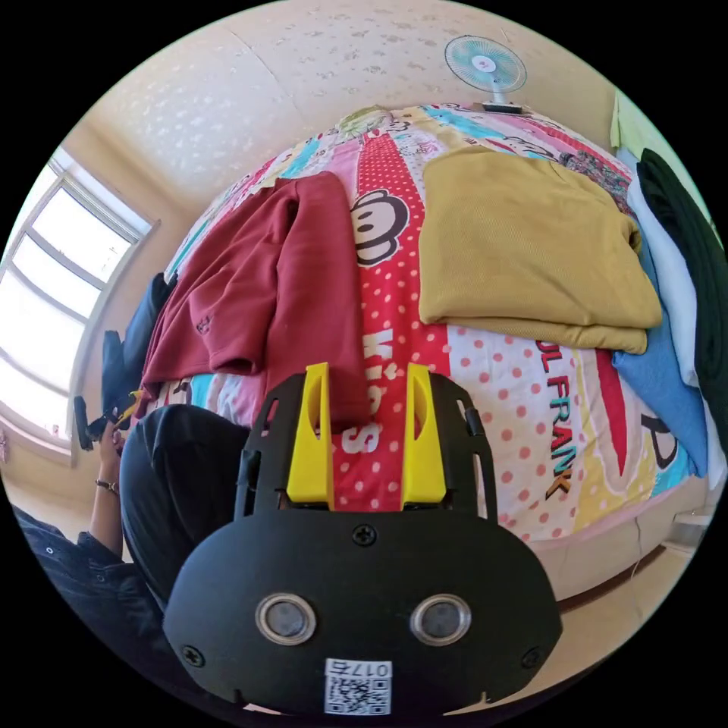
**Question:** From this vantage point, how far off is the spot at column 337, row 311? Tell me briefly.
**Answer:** About 8.6 inches from the camera.

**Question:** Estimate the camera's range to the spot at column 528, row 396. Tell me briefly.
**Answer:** I'd say 5.6 inches.

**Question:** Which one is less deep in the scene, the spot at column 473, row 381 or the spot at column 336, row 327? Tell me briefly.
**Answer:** The spot at column 473, row 381 is nearer.

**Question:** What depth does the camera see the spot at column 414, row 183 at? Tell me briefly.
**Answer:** About 11.0 inches from the camera.

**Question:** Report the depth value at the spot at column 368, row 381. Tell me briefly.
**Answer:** The camera is 7.5 inches from the spot at column 368, row 381.

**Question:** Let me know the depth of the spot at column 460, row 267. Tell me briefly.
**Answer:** I'd say 6.4 inches.

